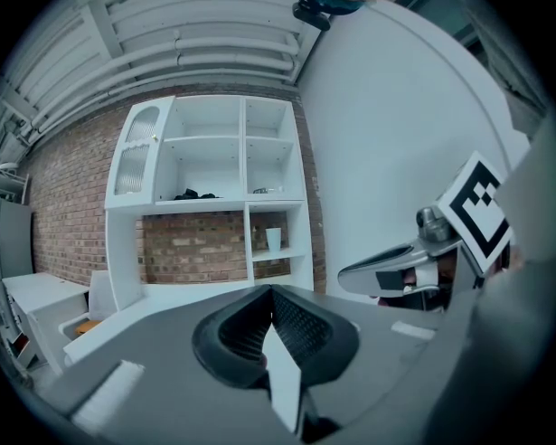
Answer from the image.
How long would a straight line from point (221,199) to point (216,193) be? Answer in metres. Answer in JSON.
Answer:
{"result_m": 0.274}
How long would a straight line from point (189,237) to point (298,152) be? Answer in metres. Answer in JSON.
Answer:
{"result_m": 0.824}
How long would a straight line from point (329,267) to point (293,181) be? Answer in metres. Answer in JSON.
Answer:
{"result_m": 0.701}
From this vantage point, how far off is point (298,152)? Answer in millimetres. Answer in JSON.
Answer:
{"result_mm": 678}
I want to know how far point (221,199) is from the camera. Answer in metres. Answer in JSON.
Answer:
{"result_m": 0.544}
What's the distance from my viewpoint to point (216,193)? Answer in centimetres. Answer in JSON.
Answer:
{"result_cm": 77.1}
